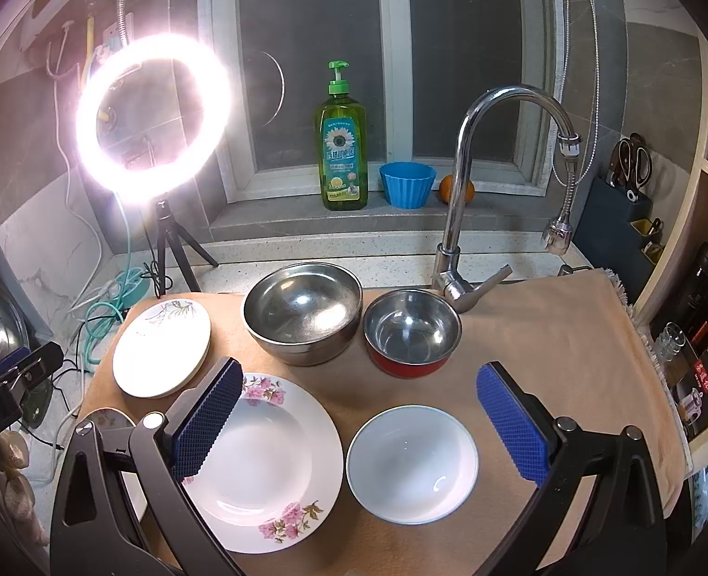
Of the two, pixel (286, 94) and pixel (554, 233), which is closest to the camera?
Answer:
pixel (554, 233)
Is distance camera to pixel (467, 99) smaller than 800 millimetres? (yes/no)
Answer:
yes
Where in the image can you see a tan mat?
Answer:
(541, 339)
